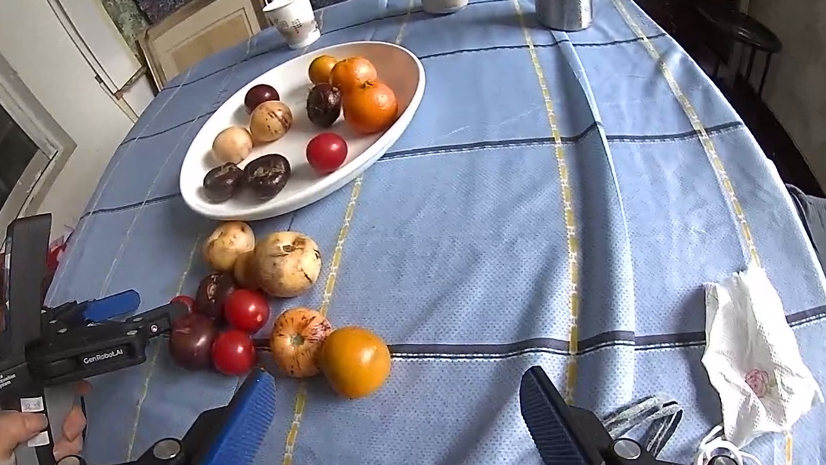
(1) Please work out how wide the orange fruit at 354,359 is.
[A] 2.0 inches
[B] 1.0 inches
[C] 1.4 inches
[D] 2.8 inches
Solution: [C]
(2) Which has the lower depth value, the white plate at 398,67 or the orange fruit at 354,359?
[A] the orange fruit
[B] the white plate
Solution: [A]
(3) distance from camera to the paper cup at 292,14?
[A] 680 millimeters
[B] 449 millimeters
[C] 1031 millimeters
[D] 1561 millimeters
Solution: [B]
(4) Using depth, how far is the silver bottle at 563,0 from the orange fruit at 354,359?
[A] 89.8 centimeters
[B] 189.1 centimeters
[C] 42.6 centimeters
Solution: [C]
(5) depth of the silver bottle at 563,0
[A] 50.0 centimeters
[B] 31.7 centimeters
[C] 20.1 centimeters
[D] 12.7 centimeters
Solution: [B]
